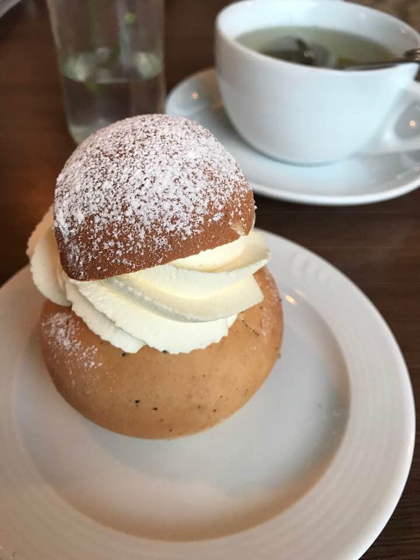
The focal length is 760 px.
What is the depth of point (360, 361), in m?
0.308
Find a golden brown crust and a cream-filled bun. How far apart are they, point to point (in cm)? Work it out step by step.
Golden brown crust: at (163, 375), depth ~ 27.8 cm
Cream-filled bun: at (154, 280), depth ~ 27.3 cm
Offset in the image plane ~ 3.4 cm
Depth offset = 27.8 - 27.3 = 0.5 cm
Distance = sqrt(offset in the image plane**2 + depth offset**2) = sqrt(3.4**2 + 0.5**2) = 3.4 cm
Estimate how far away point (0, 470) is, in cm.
27.0
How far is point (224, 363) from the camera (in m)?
0.284
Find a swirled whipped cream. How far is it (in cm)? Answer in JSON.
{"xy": [157, 294], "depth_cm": 27.3}
